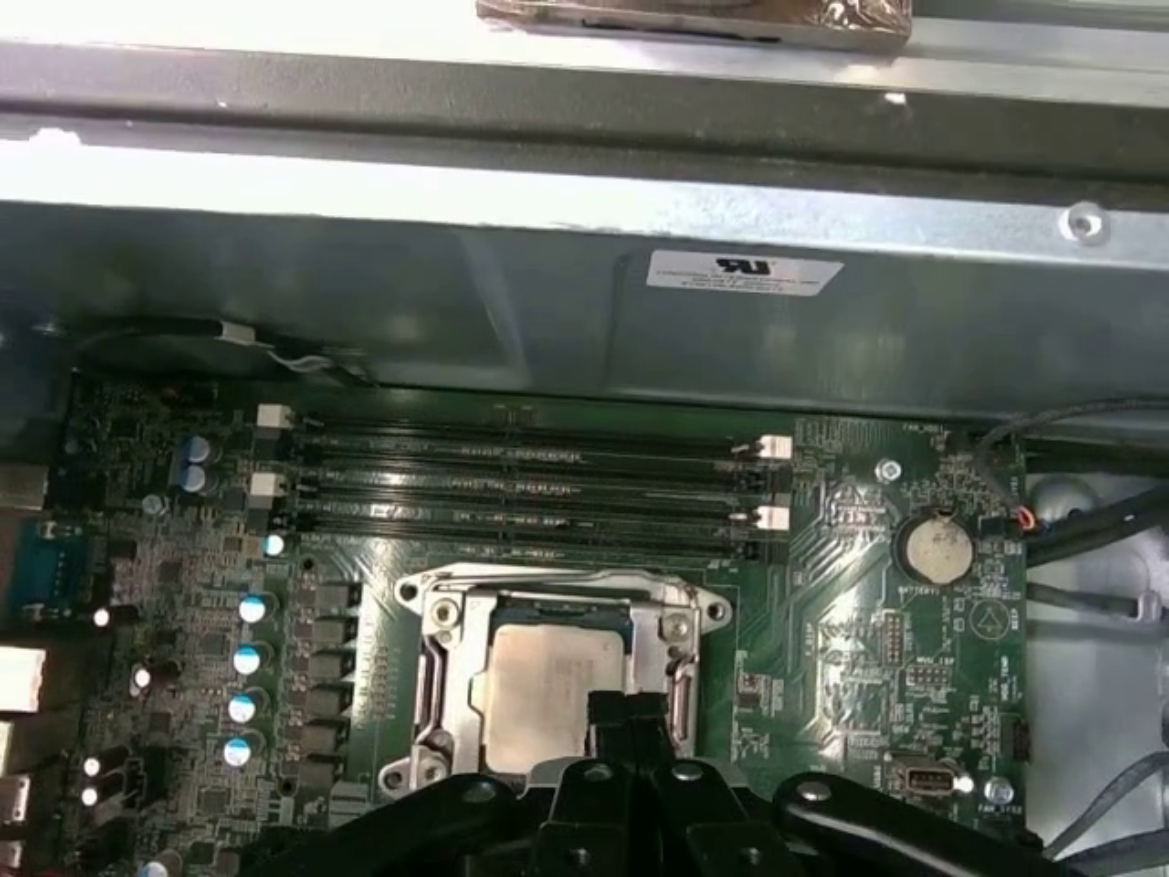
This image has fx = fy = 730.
Can you work out the 3D position of the coin battery relative to the camera? Please use x right, y down, z forward and give the numbers in centimetres. [10.7, 3.0, 21.8]
Assuming the axes x right, y down, z forward, what is the location of the cpu in centimetres relative to the camera? [-1.0, 7.0, 21.1]
